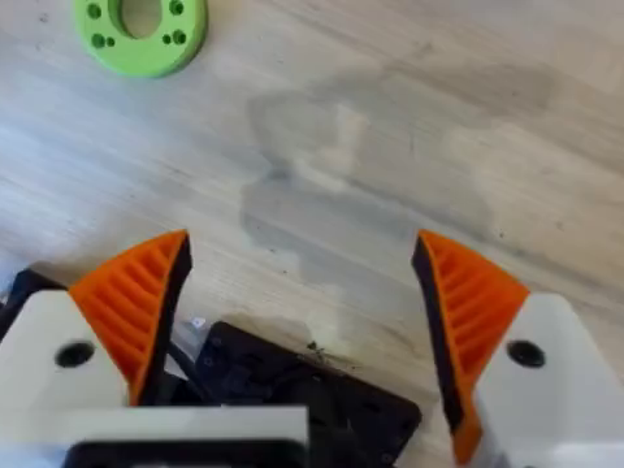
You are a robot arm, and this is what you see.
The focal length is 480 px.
[request] How much distance separates the camera from the spot at 550,25? Round it. Tell me briefly.
[reply] The spot at 550,25 lies at roughly 14 inches from the camera.
[request] The spot at 81,94: more than 30 inches from the lens or not?
[reply] no
[request] So how far is the spot at 619,113 from the spot at 550,25? Round it. Tell me briefly.
[reply] From the spot at 619,113 to the spot at 550,25 it is 3 inches.
[request] Compute the depth of the spot at 541,104 in camera coordinates. Round it. Tell me briefly.
[reply] Seen from the camera, the spot at 541,104 lies at a depth of 15 inches.
[request] How far back from the lens is the spot at 619,113? Round it. Tell me briefly.
[reply] From the lens, the spot at 619,113 is about 15 inches away.
